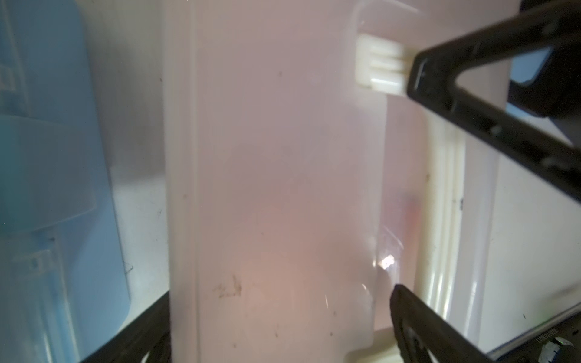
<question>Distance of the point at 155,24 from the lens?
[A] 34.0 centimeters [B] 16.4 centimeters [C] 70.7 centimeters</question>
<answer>B</answer>
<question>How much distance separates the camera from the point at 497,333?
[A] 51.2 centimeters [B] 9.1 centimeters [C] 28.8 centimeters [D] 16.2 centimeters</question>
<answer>C</answer>
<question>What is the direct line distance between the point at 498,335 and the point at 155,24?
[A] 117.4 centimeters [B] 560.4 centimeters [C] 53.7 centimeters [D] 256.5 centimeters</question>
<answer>C</answer>
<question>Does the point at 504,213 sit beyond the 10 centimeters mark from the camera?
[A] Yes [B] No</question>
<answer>A</answer>
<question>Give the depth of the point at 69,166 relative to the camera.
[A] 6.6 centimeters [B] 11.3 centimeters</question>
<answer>B</answer>
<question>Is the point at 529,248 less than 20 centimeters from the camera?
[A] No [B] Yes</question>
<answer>A</answer>
